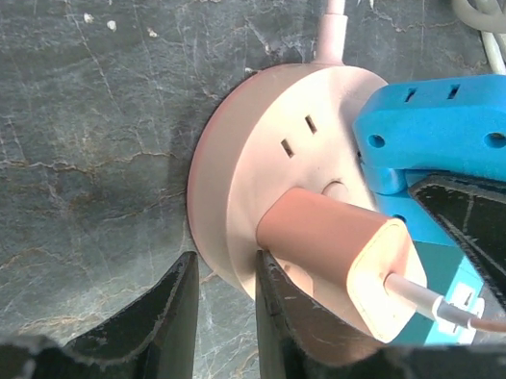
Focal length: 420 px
Question: To fix the centring error on the blue plug seen at (450, 123), should the camera be rotated right or left?
Answer: right

Question: Taking x to grow rightward, would the offset dx = x_centre - x_object for the blue plug seen at (450, 123) be negative or positive?
Answer: negative

